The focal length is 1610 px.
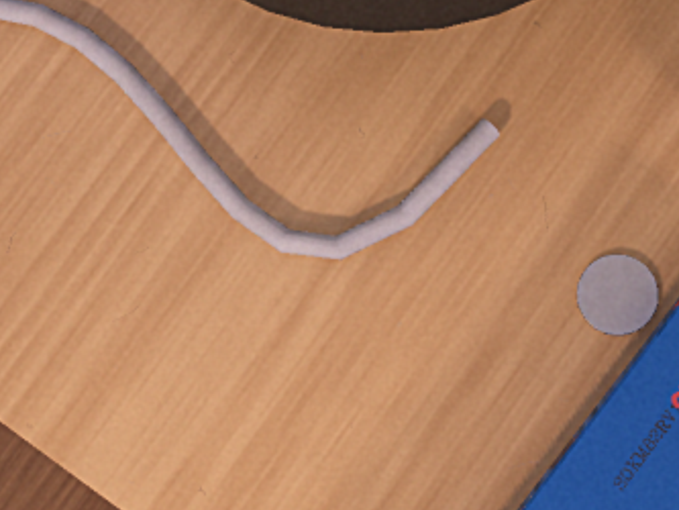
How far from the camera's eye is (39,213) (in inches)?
18.33

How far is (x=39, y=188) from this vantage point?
18.37 inches

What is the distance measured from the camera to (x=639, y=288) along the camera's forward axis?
1.467 feet

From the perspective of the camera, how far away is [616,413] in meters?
0.412

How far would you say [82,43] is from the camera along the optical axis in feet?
1.525
